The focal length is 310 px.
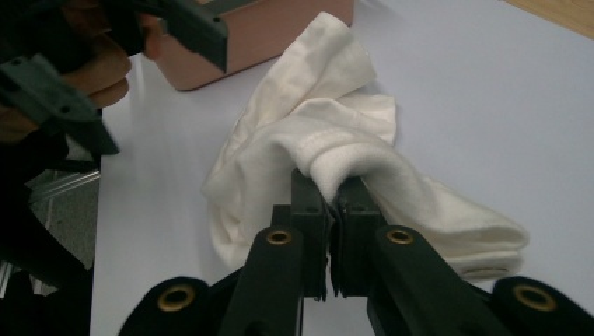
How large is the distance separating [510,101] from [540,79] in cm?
4.3

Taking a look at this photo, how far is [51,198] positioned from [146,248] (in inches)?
51.64

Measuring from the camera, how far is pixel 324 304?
19.5 centimetres

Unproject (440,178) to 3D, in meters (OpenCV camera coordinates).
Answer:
(0.112, 0.008, 0.236)

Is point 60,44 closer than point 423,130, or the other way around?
point 60,44

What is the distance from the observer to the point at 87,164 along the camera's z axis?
49.48 inches

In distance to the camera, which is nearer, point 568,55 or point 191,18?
point 191,18

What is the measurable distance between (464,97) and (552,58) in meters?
0.101

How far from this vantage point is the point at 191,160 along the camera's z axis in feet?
0.971

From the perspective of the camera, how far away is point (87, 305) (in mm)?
311

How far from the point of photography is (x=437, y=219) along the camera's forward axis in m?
0.099

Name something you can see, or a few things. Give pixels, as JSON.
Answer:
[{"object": "cloth", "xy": [308, 119]}]

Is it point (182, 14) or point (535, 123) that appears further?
point (535, 123)

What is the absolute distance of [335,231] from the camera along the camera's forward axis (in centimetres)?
8.4

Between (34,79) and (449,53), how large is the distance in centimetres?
34.7

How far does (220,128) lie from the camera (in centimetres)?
31.7

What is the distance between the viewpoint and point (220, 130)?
314 millimetres

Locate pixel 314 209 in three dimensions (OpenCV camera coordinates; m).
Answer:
(0.005, 0.011, 0.078)
